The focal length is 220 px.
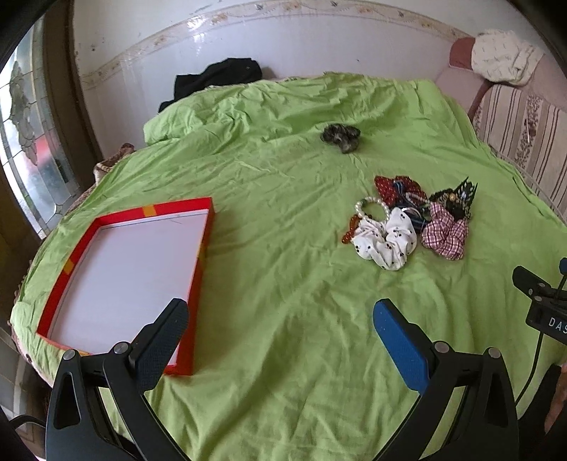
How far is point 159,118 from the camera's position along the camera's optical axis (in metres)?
0.59

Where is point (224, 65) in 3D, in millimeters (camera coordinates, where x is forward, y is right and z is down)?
(615, -217, -649)

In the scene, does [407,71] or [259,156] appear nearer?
[259,156]

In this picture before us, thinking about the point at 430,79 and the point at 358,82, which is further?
the point at 430,79

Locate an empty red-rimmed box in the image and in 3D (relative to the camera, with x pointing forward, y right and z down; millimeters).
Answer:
[124, 277], at (244, -222, 56)

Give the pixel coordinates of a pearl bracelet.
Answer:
[372,207]

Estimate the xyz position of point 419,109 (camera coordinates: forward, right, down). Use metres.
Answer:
(0.470, 0.408, -0.379)

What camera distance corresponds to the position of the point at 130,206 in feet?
1.26

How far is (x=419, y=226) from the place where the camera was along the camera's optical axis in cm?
26.7

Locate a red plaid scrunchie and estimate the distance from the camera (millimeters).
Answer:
[444, 232], 230 millimeters

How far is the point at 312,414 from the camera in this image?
13.1 cm

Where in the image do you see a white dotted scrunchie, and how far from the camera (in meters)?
(386, 241), 0.239 meters

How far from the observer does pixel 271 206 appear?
0.34 meters

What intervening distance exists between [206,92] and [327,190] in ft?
1.85

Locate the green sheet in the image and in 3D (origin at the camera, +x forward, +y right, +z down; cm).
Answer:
(283, 283), at (23.6, 0.2, 5.1)

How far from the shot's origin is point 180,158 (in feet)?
1.69

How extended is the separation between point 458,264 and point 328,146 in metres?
0.41

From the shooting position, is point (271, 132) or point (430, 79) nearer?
point (271, 132)

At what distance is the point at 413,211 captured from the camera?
0.897 feet

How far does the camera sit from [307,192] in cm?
36.4

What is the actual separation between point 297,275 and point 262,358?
10.4 cm

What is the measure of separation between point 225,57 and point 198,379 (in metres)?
1.02

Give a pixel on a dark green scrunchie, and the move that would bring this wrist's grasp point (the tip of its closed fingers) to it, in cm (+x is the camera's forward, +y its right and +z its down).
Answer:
(341, 136), offset (33.0, 14.0, -27.1)
